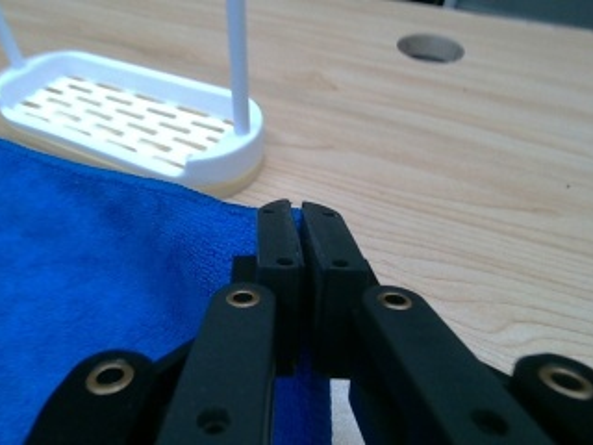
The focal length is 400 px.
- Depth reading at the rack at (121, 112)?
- 22.4 centimeters.
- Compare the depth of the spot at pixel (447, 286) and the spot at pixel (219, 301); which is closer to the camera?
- The spot at pixel (219, 301).
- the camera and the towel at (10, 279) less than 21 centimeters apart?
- Yes.
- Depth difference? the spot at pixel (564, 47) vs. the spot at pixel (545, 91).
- 4.6 centimeters.
